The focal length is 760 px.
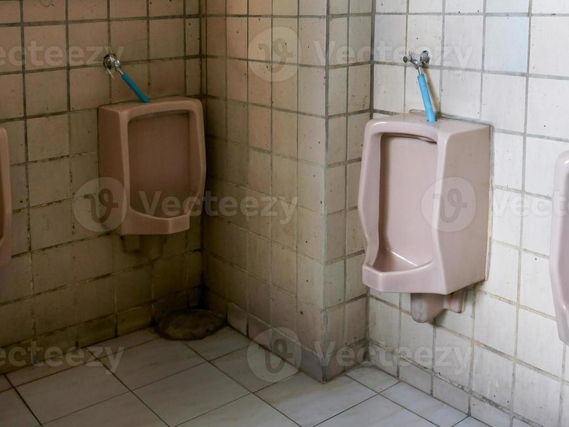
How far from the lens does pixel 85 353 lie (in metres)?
2.88

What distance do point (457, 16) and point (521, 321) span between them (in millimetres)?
921

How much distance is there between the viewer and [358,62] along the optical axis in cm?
251

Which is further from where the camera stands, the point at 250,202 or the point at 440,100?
the point at 250,202

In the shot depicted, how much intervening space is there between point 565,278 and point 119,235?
1698mm

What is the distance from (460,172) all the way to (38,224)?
148 centimetres

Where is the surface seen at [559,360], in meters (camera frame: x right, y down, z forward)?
(0.78, 0.42, 2.11)

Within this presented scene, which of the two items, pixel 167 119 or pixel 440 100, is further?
pixel 167 119

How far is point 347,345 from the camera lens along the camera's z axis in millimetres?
2687

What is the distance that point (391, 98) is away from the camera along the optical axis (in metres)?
2.51

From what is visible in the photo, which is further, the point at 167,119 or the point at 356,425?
the point at 167,119

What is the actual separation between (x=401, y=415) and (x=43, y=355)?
51.9 inches

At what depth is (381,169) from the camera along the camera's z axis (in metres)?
2.40

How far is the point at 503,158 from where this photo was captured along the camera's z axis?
7.21 ft

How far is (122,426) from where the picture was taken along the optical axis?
2393mm

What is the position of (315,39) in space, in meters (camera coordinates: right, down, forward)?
(0.10, -0.56, 2.46)

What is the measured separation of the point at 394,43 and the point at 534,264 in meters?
0.84

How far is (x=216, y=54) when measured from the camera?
9.59ft

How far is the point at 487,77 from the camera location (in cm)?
220

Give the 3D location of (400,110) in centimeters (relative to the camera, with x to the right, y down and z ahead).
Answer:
(38, -34, 248)

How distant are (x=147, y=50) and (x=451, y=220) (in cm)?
135
